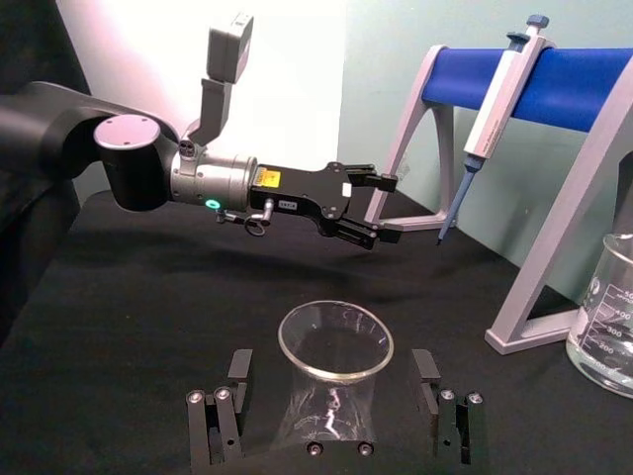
(1) Would you say the spot at pixel (x=541, y=106) or the spot at pixel (x=20, y=266) is farther from the camera?
Solution: spot at pixel (x=20, y=266)
(2) How much distance separates the camera from the yellow label seen at (x=268, y=178), in inches? Just the number.
Solution: 14.9
(3) What's the camera's distance to the spot at pixel (x=476, y=296), in inches? Just the number.
Solution: 18.0
(4) Determine whether the spot at pixel (x=136, y=450) or the spot at pixel (x=560, y=144) is closer to the camera.
Solution: spot at pixel (x=136, y=450)
